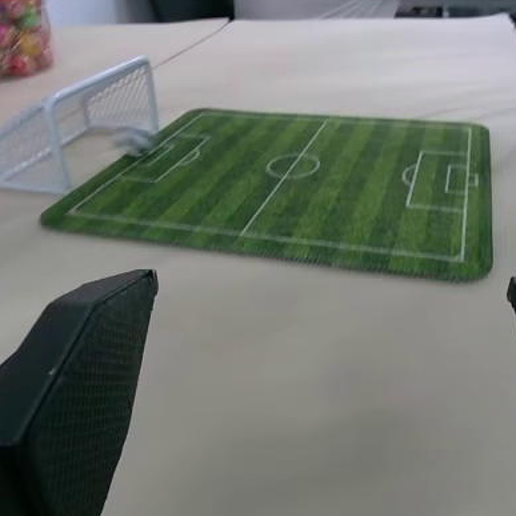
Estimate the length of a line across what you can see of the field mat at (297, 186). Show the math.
Physical span ≈ 22.9 cm
Edges: (102, 169), (491, 204)
Apparent span = √((491 − 102)² + (204 − 169)²) = 391 px
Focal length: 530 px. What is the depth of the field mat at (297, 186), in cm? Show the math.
Depth = focal length × physical span ÷ apparent span = 530 × 22.9 ÷ 391 = 31.0 cm
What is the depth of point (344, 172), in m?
0.307
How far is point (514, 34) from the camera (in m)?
0.585
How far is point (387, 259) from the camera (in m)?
0.229
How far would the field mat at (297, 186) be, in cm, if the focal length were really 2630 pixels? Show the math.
Depth = focal length × physical span ÷ apparent span = 2630 × 22.9 ÷ 391 = 154.0 cm
